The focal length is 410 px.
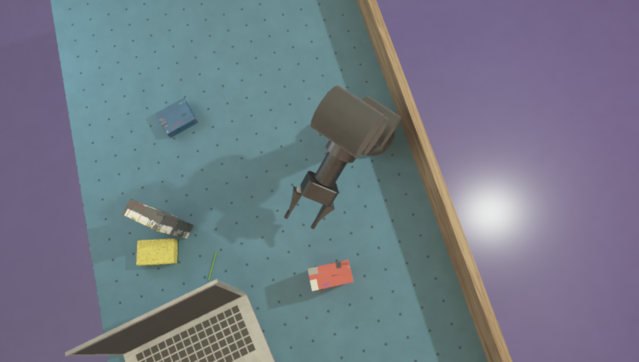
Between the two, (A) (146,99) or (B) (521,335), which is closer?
(A) (146,99)

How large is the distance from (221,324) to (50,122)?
1597 mm

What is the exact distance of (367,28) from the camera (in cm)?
113.8

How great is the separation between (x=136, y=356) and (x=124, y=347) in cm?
6.6

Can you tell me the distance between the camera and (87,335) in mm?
1752

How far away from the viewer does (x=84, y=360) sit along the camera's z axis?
5.678 feet

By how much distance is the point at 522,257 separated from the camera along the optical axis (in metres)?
1.742

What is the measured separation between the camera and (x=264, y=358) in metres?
0.955

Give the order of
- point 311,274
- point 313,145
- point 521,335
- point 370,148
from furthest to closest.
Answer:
point 521,335, point 313,145, point 311,274, point 370,148

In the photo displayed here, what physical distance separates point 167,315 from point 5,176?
1.616 meters

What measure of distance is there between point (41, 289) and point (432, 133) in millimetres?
1875

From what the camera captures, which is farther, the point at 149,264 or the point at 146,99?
the point at 146,99

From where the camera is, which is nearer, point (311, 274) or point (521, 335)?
point (311, 274)

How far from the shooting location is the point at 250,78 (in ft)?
3.711

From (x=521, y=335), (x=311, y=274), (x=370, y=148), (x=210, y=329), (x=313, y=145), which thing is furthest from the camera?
(x=521, y=335)

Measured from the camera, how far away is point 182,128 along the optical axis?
1091 millimetres

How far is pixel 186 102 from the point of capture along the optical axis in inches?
43.13

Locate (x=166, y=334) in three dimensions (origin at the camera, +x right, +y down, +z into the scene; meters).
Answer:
(-0.365, 0.365, 0.977)

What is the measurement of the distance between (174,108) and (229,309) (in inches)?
21.14

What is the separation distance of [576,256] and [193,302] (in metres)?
1.610

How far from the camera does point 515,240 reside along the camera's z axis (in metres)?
1.759

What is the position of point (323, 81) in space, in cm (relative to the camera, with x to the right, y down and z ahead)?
(1.1, -27.2, 111.9)

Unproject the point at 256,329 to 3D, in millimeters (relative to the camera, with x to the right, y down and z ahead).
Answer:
(-149, 351, 970)
